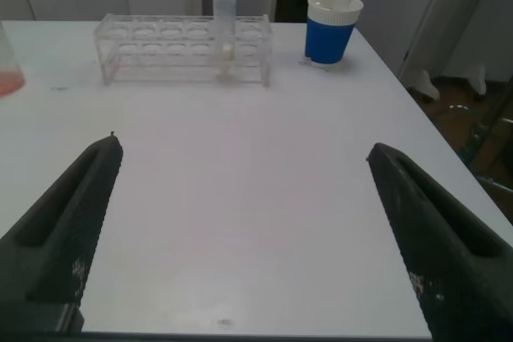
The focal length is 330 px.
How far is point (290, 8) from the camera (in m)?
2.556
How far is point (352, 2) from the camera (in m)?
0.472
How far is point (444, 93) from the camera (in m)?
1.740
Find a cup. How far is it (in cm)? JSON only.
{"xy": [335, 9], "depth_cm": 48.1}
